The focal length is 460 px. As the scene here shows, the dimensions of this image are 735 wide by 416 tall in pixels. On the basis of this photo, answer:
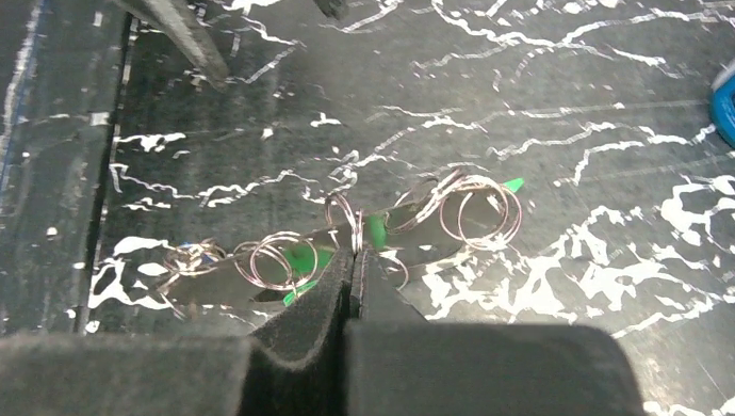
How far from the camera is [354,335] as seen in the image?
0.035 m

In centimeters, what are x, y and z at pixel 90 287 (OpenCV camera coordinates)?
(-15.6, 4.5, 26.2)

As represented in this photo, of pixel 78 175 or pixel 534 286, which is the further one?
pixel 78 175

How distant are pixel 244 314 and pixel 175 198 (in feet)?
0.262

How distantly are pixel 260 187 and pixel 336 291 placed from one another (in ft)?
0.560

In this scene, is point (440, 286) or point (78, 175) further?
point (78, 175)

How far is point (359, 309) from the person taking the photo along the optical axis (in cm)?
9.4

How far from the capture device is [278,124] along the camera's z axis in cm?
27.4

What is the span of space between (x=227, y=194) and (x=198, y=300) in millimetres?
60

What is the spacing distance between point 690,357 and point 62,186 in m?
0.354

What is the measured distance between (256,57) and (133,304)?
16.2cm

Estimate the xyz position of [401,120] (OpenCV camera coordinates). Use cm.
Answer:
(1.9, -5.0, 26.4)

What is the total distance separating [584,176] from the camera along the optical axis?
24.1cm

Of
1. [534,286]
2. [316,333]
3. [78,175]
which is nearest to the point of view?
[316,333]

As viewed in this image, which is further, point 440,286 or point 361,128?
point 361,128

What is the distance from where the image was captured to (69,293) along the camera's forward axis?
0.860 ft

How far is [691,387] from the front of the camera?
206mm

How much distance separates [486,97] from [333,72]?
3.62 inches

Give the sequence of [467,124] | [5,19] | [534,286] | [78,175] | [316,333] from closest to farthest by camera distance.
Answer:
1. [316,333]
2. [534,286]
3. [467,124]
4. [78,175]
5. [5,19]

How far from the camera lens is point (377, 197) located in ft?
0.828

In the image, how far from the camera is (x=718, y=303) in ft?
0.705

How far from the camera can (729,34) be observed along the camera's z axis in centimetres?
25.4

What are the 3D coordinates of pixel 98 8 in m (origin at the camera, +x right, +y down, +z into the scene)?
(-0.187, -0.139, 0.322)
